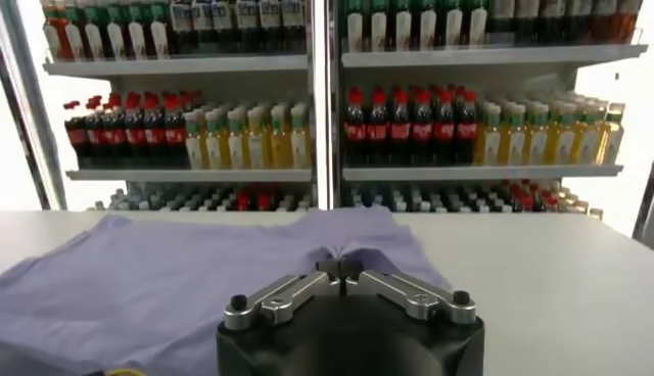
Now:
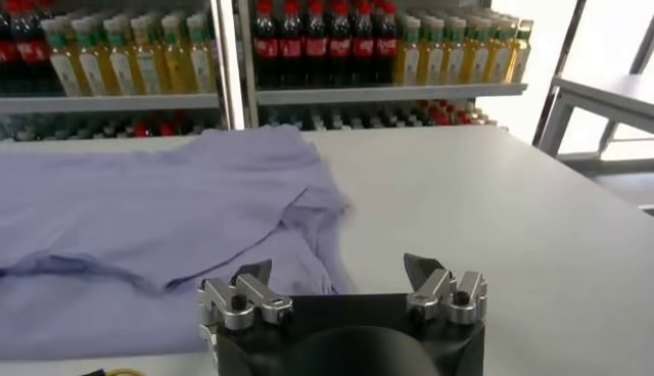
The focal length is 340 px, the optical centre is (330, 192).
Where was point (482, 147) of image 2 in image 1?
[573, 237]
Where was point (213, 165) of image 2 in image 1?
[318, 240]
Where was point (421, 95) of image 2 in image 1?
[503, 175]
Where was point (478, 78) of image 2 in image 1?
[564, 159]
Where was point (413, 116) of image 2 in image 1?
[493, 194]
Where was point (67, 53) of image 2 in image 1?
[198, 136]
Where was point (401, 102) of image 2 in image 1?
[481, 181]
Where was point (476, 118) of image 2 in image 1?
[564, 197]
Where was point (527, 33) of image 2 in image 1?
[619, 115]
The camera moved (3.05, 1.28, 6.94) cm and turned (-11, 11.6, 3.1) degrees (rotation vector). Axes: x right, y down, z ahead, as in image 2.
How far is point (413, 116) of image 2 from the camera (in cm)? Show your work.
Same point in image 1: (493, 194)
Lens distortion: small
Corrected for the turn = (493, 194) rotated by (11, -11.6, -3.1) degrees = (415, 123)
Parallax in y = 123 - 116 = 7 px, too small to triangulate
Depth: about 125.2 cm
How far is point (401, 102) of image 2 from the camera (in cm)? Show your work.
Same point in image 1: (481, 181)
Lens distortion: small
Corrected for the turn = (481, 181) rotated by (11, -11.6, -3.1) degrees = (405, 111)
Parallax in y = 111 - 102 = 9 px, too small to triangulate
Depth: about 132.6 cm
